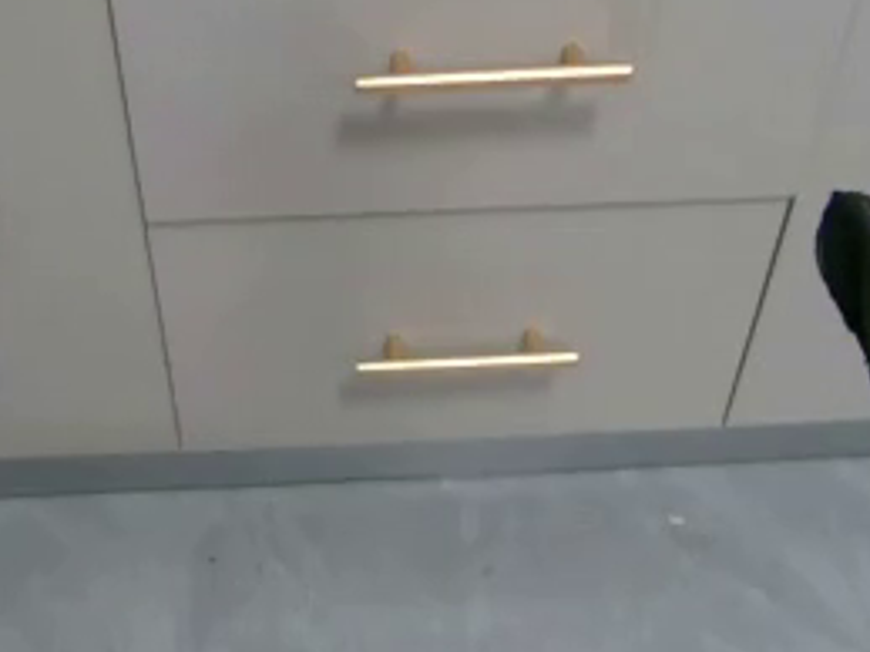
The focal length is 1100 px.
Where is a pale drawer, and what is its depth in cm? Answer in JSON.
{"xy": [629, 280], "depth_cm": 75.8}
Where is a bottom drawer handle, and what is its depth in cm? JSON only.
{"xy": [542, 354], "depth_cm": 80.2}
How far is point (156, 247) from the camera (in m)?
0.720
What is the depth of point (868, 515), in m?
0.855
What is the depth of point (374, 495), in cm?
87.0
